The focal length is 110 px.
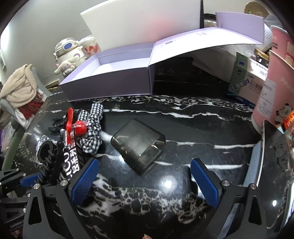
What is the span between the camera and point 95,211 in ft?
0.316

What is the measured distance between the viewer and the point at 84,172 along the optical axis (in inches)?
3.19

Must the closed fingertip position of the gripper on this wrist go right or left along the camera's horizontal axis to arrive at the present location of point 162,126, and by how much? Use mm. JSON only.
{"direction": "right", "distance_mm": 25}

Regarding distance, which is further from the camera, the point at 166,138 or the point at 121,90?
the point at 121,90

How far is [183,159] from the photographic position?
127 millimetres

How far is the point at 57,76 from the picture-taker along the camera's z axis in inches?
27.47

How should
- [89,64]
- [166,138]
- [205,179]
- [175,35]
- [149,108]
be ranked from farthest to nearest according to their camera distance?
1. [89,64]
2. [175,35]
3. [149,108]
4. [166,138]
5. [205,179]

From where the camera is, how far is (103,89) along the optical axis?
0.211 metres

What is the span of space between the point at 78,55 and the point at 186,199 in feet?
1.361

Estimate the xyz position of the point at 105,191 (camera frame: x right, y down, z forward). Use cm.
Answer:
(-4.7, 7.9, 11.3)

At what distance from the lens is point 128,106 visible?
7.77 inches

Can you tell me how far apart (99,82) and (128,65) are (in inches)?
6.28

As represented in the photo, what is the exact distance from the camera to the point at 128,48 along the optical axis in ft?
1.037

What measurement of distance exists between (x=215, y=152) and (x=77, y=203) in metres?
0.157

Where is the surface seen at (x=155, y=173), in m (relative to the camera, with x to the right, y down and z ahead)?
(0.012, 0.055, 0.122)

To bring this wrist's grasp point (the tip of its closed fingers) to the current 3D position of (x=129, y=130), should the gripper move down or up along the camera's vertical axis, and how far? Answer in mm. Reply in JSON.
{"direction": "up", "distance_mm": 31}

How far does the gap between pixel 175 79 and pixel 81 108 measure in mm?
218

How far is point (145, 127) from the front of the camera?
118 millimetres

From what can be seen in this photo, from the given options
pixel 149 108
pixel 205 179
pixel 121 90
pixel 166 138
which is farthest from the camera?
pixel 121 90

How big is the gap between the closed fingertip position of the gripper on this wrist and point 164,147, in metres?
0.028

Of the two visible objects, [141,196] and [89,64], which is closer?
[141,196]

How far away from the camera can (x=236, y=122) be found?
144mm

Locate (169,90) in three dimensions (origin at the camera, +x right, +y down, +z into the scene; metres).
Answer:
(0.048, -0.068, 0.211)

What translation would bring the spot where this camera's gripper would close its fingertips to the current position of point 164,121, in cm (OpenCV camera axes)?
(2.7, -4.2, 3.7)

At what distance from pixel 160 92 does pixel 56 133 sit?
21.7 cm

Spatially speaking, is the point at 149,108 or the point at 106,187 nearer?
the point at 106,187

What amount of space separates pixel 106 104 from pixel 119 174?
0.139 metres
